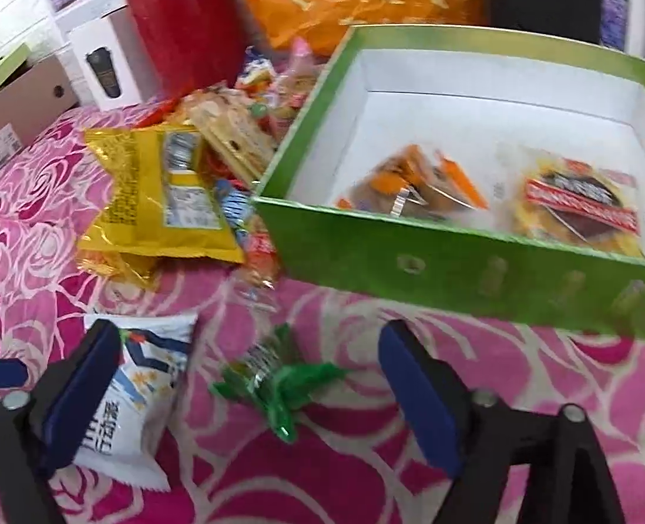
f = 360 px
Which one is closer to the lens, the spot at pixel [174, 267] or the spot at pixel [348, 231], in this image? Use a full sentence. Between the spot at pixel [174, 267] and the spot at pixel [348, 231], the one that comes first in depth is the spot at pixel [348, 231].
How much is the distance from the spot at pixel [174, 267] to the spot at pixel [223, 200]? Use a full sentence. As the crow flies, the spot at pixel [174, 267] to the spot at pixel [223, 200] is 5.7 centimeters.
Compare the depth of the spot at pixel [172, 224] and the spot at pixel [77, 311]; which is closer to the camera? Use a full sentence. When the spot at pixel [172, 224] and the spot at pixel [77, 311] are compared by distance to the camera, the closer is the spot at pixel [172, 224].
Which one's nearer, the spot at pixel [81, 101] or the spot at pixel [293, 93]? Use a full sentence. Between the spot at pixel [293, 93] and the spot at pixel [81, 101], the nearer to the camera turns out to be the spot at pixel [293, 93].
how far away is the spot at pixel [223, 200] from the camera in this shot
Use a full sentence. The spot at pixel [223, 200] has a depth from the camera of 22.3 centimeters.
